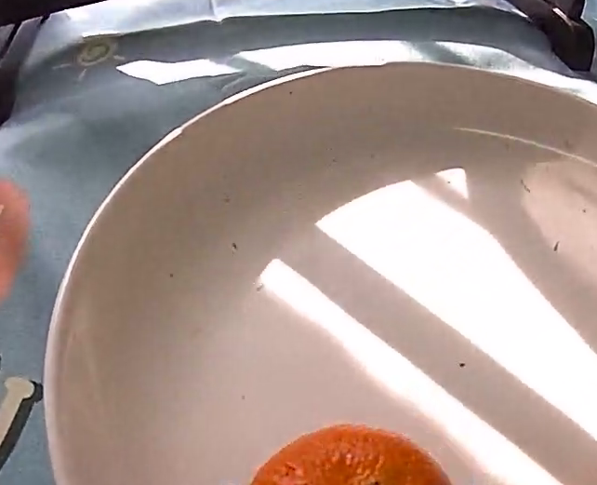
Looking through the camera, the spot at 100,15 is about 13.2 inches away.
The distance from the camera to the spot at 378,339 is 6.7 inches.
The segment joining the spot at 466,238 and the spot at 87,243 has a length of 5.0 inches.
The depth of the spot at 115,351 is 5.8 inches.
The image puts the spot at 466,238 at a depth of 7.9 inches.
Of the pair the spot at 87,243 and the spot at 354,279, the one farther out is the spot at 354,279.
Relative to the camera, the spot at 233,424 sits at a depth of 5.9 inches.
